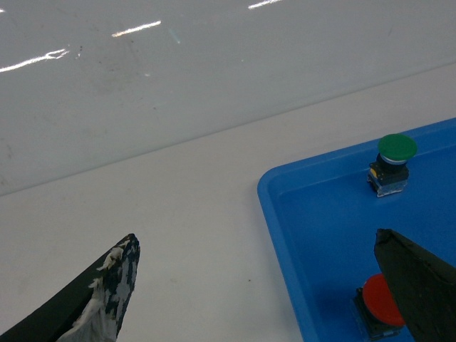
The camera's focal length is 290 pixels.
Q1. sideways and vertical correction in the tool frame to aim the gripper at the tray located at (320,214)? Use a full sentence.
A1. In the gripper's own frame, pointing the fingers straight at the tray located at (320,214) calls for a shift of 4.0 inches to the right and 5.9 inches down.

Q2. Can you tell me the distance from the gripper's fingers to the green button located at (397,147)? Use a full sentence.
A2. Measured from the fingertips, the green button located at (397,147) is 10.8 inches away.

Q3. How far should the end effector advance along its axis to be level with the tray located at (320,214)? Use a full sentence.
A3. Only counting the approach direction, the tray located at (320,214) is forward of the fingertip plane by 8.3 inches.

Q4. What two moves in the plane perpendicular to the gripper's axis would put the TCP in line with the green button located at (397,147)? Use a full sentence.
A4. The in-plane displacement from the gripper axis to the green button located at (397,147) amounts to 6.7 inches to the right and 2.3 inches down.

